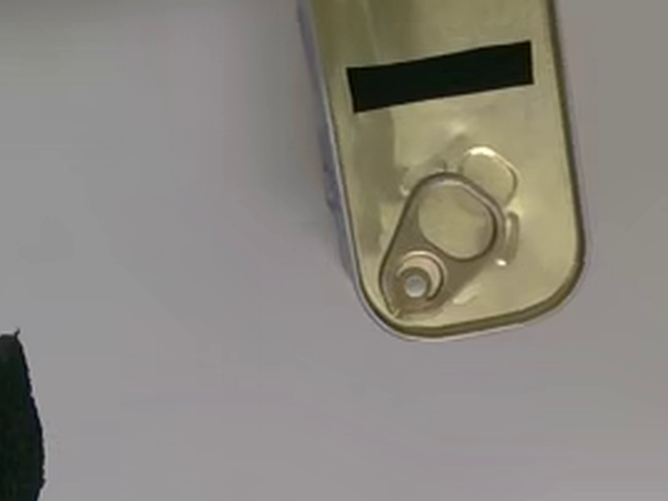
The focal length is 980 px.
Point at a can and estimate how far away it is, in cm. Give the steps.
Position in the image: (424, 3)
Endpoints: (321, 126), (563, 94)
Size in pixels = √((563 − 321)² + (126 − 94)²) = 244 px
Real size ≈ 5.7 cm
Depth = focal length × real size ÷ size in pixels = 980 × 5.7 ÷ 244 = 22.9 cm
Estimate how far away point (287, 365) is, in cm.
26.8
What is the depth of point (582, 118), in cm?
27.8
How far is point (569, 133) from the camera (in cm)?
23.2
